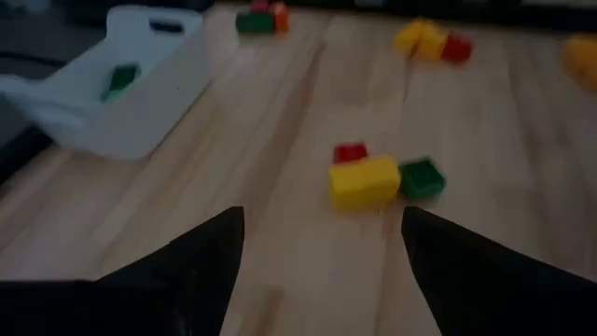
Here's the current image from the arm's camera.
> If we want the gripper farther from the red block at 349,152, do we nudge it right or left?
left
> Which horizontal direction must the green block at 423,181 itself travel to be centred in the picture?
left
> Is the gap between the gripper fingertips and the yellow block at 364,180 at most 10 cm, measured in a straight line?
no
